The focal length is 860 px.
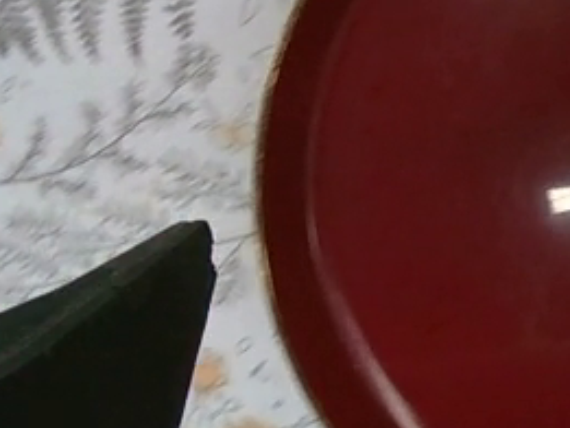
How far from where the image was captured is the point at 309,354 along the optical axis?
0.315 metres

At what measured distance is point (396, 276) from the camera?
12.26 inches

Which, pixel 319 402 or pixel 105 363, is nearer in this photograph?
pixel 105 363

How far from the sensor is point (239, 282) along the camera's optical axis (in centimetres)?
34.4

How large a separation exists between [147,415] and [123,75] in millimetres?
226

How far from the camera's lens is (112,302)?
0.372 ft

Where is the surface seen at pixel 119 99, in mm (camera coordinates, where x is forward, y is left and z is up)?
(338, 61, 44)

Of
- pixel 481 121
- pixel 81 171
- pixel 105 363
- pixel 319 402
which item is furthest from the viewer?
pixel 81 171

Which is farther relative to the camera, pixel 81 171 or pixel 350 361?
pixel 81 171

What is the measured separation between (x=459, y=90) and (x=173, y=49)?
10.8cm

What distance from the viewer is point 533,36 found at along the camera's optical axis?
0.266m

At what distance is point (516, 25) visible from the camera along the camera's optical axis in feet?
0.875

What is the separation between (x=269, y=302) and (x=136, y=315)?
0.189 m

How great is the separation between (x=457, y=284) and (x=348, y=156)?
0.197ft

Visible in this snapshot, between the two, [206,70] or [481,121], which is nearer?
[481,121]

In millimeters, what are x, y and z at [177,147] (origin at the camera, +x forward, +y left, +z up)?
(335, 39, 26)

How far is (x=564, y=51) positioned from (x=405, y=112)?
0.191ft

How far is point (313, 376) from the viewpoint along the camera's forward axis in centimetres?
31.6

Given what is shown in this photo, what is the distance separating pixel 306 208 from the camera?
0.314 meters

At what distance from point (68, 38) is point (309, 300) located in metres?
0.134

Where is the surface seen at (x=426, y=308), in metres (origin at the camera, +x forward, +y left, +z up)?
(0.311, -0.052, -0.034)

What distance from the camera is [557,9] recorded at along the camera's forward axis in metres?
0.260

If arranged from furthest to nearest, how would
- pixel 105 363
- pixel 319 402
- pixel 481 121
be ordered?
pixel 319 402 → pixel 481 121 → pixel 105 363
